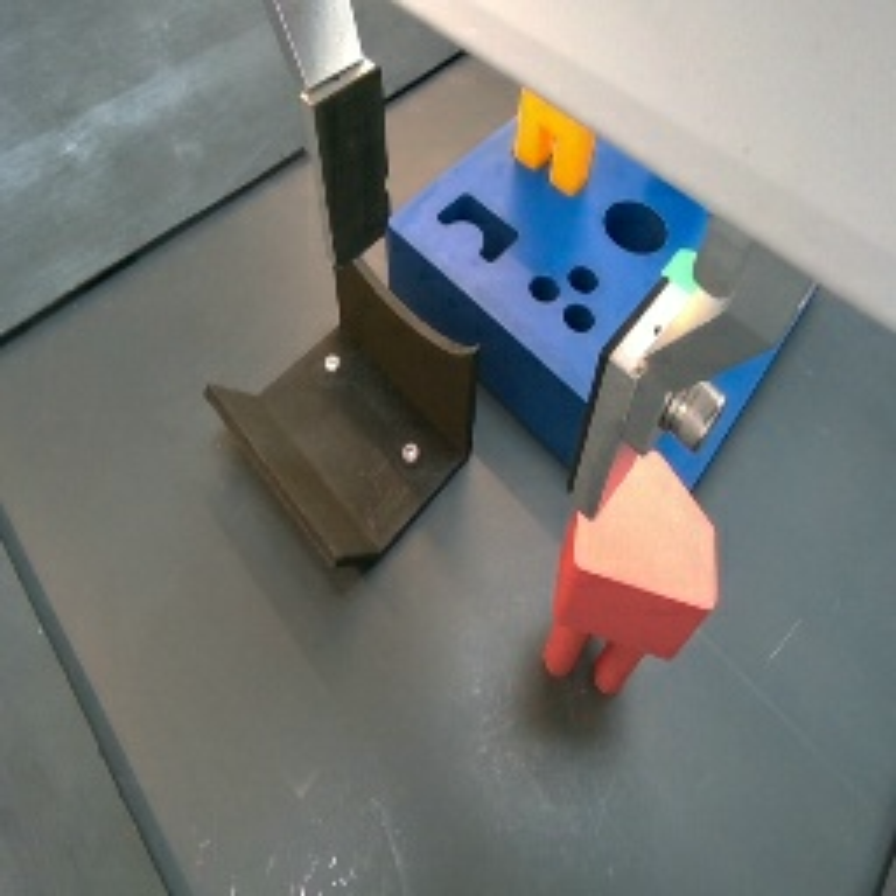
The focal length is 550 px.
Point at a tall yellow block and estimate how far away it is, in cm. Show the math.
Pixel: (547, 131)
Edges: (518, 122), (591, 170)
Size in the image = √((591 - 518)² + (170 - 122)²) = 87 px
True size ≈ 5.7 cm
Depth = focal length · true size / size in the image = 550 · 5.7 / 87 = 36.0 cm
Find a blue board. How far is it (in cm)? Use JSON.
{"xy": [523, 271], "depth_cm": 34.4}
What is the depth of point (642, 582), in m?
0.20
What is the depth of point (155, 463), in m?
0.33
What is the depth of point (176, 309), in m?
0.39
